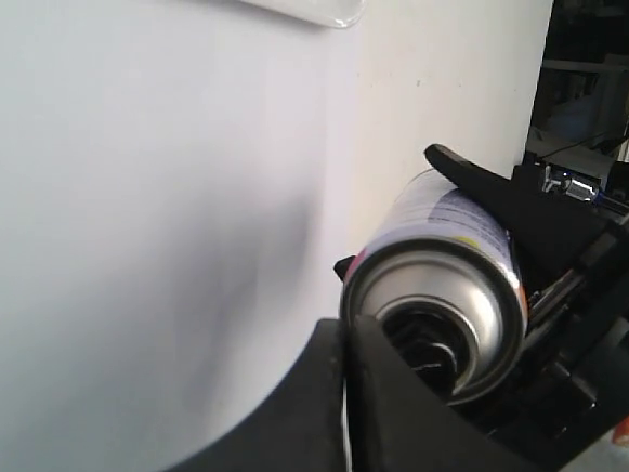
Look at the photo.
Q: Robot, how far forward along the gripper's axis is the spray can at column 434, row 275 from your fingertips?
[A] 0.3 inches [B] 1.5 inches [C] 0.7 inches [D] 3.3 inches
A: [B]
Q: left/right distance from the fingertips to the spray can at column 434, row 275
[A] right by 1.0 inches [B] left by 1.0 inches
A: [A]
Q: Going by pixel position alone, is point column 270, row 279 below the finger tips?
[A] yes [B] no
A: [B]
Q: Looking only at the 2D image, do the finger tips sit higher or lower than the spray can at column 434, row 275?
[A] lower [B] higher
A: [A]
